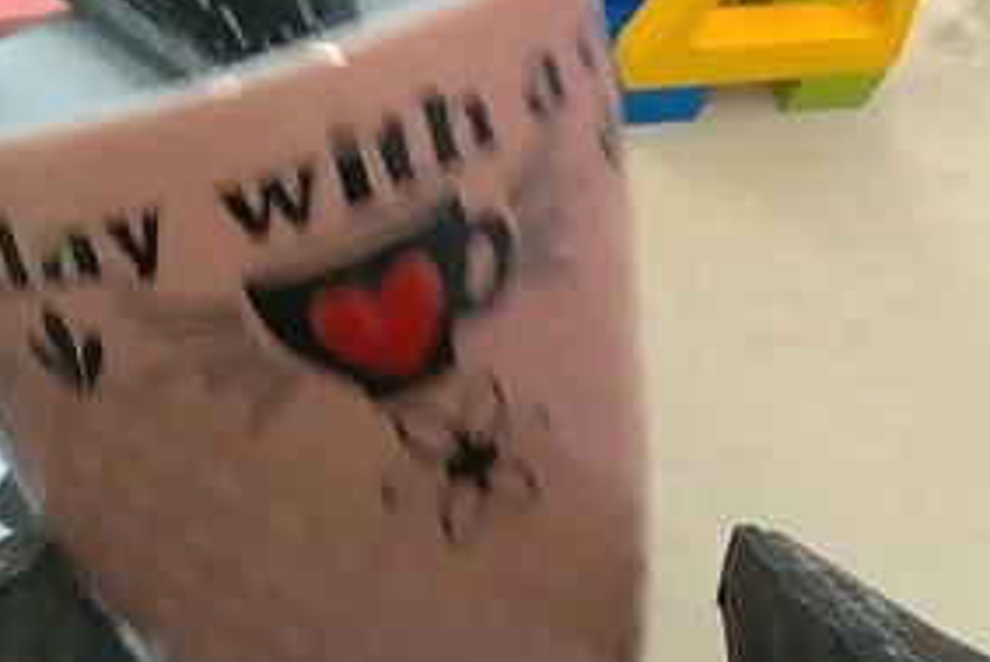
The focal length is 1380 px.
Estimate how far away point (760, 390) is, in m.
0.425
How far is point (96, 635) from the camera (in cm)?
34.3
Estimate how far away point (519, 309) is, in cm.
11.0
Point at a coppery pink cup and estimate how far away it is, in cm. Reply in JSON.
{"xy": [285, 320], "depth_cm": 10.4}
